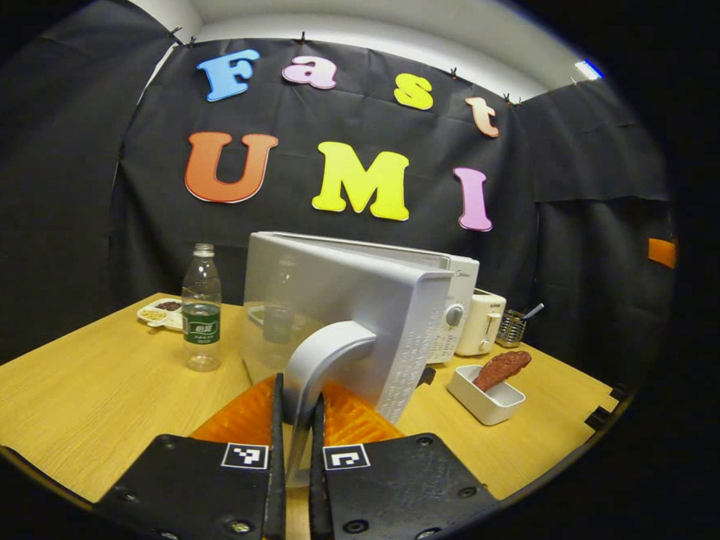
[request] Check whether the distance from the camera to the snack dish at pixel (160, 313) exceeds 25 centimeters. True or false?
[reply] true
[request] how much farther is the wooden table at pixel (111, 400) compared to the point at (280, 377)
Tell me briefly.
[reply] Just about 3.4 centimeters.
[request] The white microwave at pixel (459, 284) is how far from the camera? Tell me briefly.
[reply] Approximately 43.6 centimeters.
[request] What is the depth value of the point at (149, 357)? Tell me briefly.
[reply] 28.1 centimeters or so.
